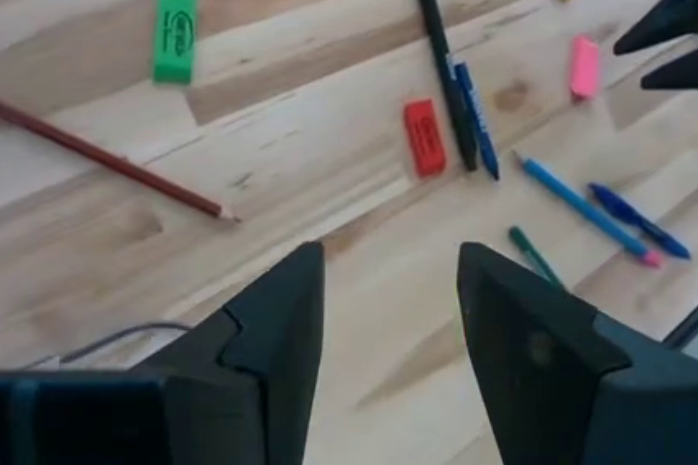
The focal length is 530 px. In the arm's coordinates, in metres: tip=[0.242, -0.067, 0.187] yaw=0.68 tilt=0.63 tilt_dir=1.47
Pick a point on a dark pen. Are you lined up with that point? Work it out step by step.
Dark pen: pixel (619, 211)
Where the gripper would land, going straight down: (202, 240)
Offset right in the image ≈ 0.334 m
Offset up in the image ≈ 0.018 m
Image right, in the arm's axes = (cos(yaw), sin(yaw)) = (cos(0.68), sin(0.68)) = (0.778, 0.629)
Image up, in the arm's axes = (-sin(yaw), cos(yaw)) = (-0.629, 0.778)
Move = offset right · image right + offset up · image up = 0.334 · (0.778, 0.629) + 0.018 · (-0.629, 0.778) = (0.249, 0.224) m
Target = tip + move = (0.242, -0.067) + (0.249, 0.224) = (0.491, 0.157) m
Distance to move = √(0.249² + 0.224²) = 0.335 m
Lined up (within 0.02 m)? 0.335 ≥ 0.02, so no
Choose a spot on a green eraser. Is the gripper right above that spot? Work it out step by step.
Green eraser: pixel (178, 2)
Where the gripper would land, going straight down: (202, 240)
Offset right in the image ≈ -0.016 m
Offset up in the image ≈ 0.128 m
Image right, in the arm's axes = (cos(yaw), sin(yaw)) = (cos(0.68), sin(0.68)) = (0.778, 0.629)
Image up, in the arm's axes = (-sin(yaw), cos(yaw)) = (-0.629, 0.778)
Move = offset right · image right + offset up · image up = -0.016 · (0.778, 0.629) + 0.128 · (-0.629, 0.778) = (-0.093, 0.090) m
Target = tip + move = (0.242, -0.067) + (-0.093, 0.090) = (0.149, 0.023) m
Distance to move = √((-0.093)² + 0.090²) = 0.129 m
Lined up (within 0.02 m)? 0.129 ≥ 0.02, so no
